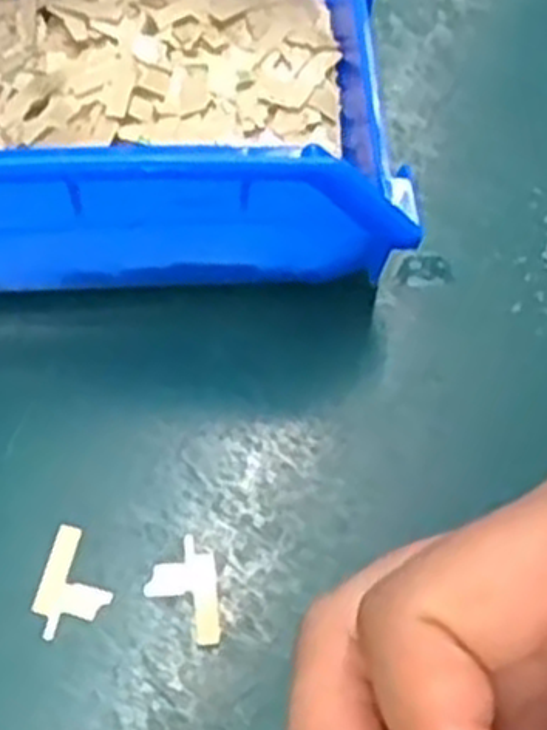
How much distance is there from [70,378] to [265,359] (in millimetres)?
50

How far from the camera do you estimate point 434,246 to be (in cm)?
29.4

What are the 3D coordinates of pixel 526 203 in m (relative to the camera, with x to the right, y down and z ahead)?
(0.070, -0.045, 0.305)

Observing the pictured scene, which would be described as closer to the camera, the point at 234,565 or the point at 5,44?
the point at 234,565

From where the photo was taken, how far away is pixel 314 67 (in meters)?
0.291

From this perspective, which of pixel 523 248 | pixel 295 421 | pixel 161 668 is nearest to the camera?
pixel 161 668

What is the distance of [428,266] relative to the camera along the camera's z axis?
0.958 ft

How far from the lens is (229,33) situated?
28.7 centimetres

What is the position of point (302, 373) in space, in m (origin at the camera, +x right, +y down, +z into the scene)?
(0.007, 0.002, 0.277)

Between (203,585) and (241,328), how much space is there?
0.224 ft

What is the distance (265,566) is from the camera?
10.05 inches

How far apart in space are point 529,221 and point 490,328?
0.036 m

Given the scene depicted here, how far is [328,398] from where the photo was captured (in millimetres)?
275

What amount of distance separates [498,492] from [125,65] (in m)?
0.144

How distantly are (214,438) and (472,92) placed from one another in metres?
0.132

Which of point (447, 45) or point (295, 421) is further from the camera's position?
point (447, 45)

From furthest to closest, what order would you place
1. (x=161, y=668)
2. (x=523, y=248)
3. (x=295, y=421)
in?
(x=523, y=248), (x=295, y=421), (x=161, y=668)

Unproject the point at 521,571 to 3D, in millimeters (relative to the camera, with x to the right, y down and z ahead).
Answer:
(35, 29, 152)

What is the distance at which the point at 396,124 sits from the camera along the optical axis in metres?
0.312

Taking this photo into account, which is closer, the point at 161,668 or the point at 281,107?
the point at 161,668

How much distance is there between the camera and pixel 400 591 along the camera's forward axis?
15.6 centimetres

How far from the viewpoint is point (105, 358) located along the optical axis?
27.1 centimetres

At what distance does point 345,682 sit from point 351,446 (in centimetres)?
10.9
